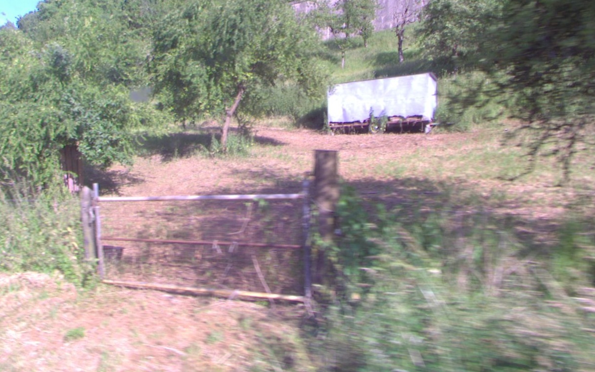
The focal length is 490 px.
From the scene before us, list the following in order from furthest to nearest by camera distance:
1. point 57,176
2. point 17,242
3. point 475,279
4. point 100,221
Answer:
point 57,176 > point 17,242 > point 100,221 > point 475,279

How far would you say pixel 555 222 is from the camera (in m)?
8.61

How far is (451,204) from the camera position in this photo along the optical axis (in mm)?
10749

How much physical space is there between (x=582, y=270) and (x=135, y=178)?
50.0 ft

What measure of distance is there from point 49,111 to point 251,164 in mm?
8144

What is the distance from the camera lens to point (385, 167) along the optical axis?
1548 cm

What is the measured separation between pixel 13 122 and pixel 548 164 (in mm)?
13346

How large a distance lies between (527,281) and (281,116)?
84.8 feet

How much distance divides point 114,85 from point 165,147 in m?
8.90

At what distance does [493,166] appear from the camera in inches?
539

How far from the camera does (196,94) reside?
15.6 m

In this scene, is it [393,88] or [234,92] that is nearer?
[234,92]

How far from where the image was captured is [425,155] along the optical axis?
57.5 ft

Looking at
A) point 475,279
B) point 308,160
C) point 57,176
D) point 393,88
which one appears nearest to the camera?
point 475,279

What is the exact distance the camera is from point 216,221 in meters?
10.4

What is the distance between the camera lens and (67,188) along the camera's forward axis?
11.9m

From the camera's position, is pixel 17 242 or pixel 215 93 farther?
pixel 215 93

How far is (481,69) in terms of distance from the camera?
246 inches

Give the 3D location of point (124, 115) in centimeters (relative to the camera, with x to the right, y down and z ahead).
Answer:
(-506, -201, 1389)

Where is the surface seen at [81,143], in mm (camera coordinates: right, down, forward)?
(-5996, -1138, 13080)

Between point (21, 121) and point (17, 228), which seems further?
point (21, 121)

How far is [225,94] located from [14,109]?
353 inches

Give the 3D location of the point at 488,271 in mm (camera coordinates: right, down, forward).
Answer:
(1704, 736, 4508)
